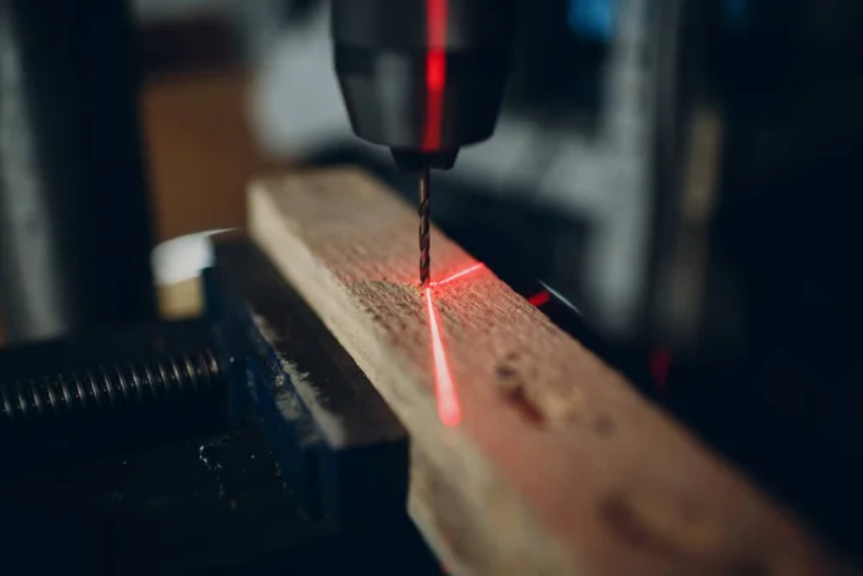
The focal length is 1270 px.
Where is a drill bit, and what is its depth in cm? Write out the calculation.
Pixel: (425, 228)
Endpoints: (423, 288), (425, 167)
Size in the image = sqrt((425 - 423)^2 + (288 - 167)^2) = 121 px
Physical size ≈ 3.2 cm
Distance = focal length * physical size / size in the image = 1270 * 3.2 / 121 = 33.6 cm
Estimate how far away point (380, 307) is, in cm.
33.4
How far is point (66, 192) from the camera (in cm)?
41.7
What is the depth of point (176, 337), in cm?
39.6
